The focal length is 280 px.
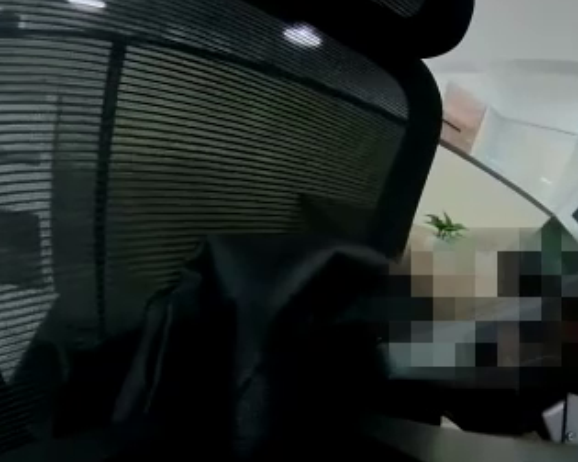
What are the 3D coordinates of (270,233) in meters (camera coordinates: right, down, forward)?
(-0.016, 0.002, 0.246)

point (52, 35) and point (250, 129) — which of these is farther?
point (250, 129)

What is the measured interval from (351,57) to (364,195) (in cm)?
14.6

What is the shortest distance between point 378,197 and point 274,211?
0.15 m

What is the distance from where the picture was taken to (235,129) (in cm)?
20.5

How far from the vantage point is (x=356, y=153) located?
0.29m

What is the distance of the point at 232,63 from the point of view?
189 millimetres

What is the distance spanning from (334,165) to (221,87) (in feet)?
0.45

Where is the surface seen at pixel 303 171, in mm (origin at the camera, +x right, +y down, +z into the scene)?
(14, -55, 256)

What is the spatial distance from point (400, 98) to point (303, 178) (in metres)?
0.17

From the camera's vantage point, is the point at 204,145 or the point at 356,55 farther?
the point at 356,55

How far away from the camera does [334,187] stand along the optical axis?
286 mm

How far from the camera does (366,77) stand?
0.903 feet

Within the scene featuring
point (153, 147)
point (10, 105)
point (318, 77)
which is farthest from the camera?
point (318, 77)

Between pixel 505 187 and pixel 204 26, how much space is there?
1152mm

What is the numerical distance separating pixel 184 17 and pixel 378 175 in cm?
25.3

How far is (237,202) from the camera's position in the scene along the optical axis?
219 millimetres

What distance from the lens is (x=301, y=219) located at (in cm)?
26.7

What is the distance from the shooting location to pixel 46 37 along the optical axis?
0.10m

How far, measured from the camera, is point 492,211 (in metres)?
0.95

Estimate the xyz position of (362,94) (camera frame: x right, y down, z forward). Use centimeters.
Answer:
(7.8, -14.2, 27.8)

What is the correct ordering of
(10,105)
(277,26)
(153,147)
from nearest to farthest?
(10,105) → (153,147) → (277,26)
